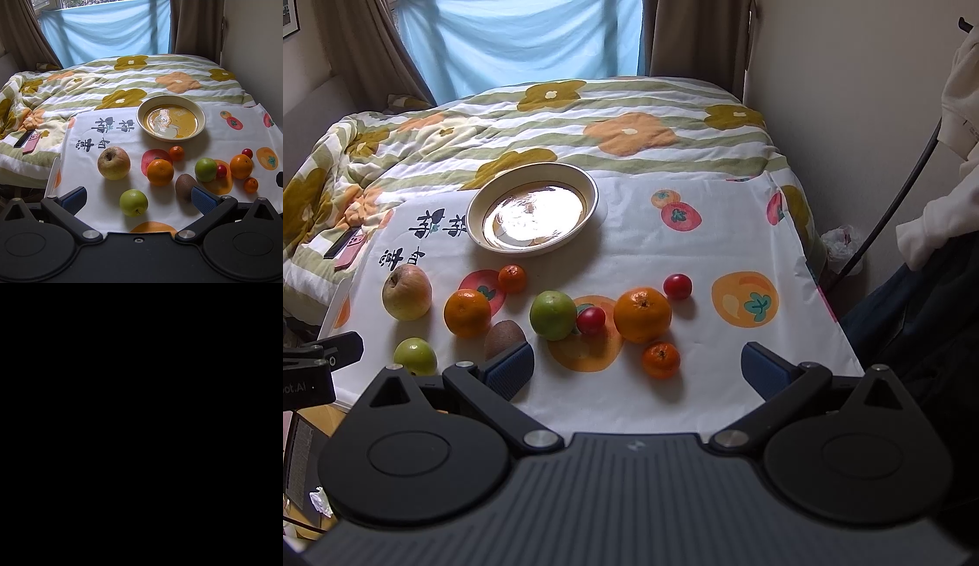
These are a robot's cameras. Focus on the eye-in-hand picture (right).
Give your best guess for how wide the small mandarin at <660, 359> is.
0.039 m.
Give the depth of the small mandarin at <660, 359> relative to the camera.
0.312 m.
